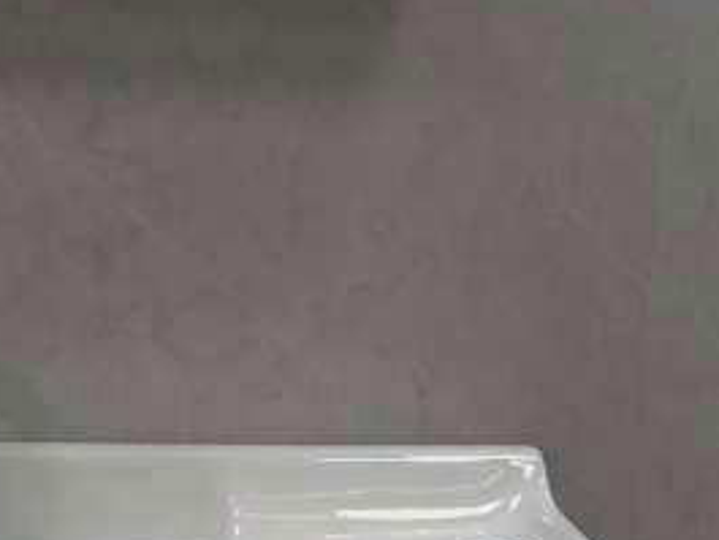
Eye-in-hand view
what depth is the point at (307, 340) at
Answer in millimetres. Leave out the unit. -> 742
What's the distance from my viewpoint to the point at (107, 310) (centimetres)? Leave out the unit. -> 72.1
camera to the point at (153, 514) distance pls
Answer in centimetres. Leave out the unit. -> 70.4
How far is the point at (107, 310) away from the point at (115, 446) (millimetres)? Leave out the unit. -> 95
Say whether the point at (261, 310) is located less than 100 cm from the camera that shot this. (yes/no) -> Yes
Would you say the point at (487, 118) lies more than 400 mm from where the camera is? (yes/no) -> Yes
